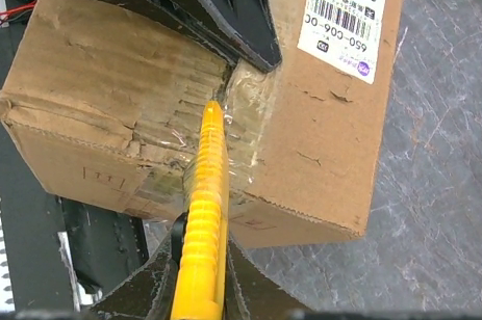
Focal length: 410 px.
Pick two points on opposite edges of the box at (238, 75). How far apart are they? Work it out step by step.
Real size ~ 18.7 cm
Opposite edges: (19, 46), (386, 96)
Apparent size = sqrt((386 - 19)**2 + (96 - 46)**2) = 370 px
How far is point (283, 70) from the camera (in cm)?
20.6
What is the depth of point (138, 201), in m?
0.286
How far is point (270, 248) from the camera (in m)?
0.391
